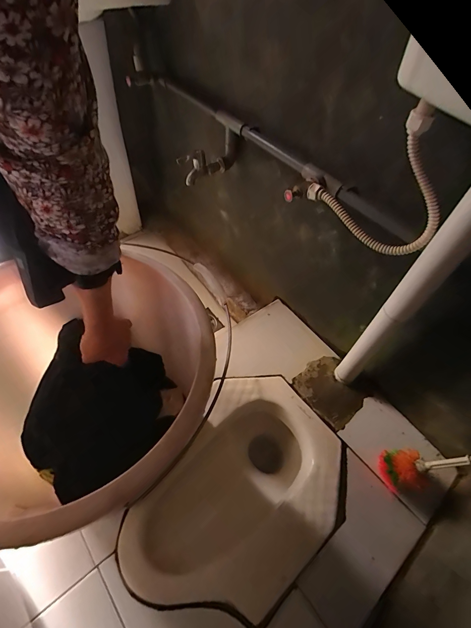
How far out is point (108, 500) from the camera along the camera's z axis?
0.286 metres

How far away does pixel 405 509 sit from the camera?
61.0 cm

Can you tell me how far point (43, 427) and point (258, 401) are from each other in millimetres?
428

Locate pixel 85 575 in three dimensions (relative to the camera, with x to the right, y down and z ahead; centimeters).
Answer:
(-24.7, 43.2, 50.9)

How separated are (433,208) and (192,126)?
0.724 meters

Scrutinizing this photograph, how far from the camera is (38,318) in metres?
0.503

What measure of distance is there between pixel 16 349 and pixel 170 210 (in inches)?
32.92

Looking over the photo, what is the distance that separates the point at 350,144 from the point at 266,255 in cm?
41.1

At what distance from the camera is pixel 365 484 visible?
0.637 metres

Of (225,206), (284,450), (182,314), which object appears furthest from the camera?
(225,206)

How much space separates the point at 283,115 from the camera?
59.4 centimetres

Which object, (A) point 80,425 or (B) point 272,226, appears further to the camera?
(B) point 272,226

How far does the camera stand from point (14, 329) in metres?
0.479

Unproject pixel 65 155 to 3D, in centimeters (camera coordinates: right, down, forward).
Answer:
(-13.7, -12.8, 25.0)

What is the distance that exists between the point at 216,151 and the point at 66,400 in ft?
2.299

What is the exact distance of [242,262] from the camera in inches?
39.18

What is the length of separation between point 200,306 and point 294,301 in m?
0.499

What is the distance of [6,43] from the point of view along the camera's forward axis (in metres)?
0.179

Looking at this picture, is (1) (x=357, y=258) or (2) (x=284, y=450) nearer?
(1) (x=357, y=258)

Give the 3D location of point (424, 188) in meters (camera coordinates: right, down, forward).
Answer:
(0.247, -0.164, 0.404)

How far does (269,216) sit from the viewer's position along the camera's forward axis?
81.1 centimetres

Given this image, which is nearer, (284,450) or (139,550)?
(139,550)

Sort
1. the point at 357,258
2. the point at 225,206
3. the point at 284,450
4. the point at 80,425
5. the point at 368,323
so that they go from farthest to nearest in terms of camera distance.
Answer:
the point at 225,206 → the point at 284,450 → the point at 368,323 → the point at 357,258 → the point at 80,425
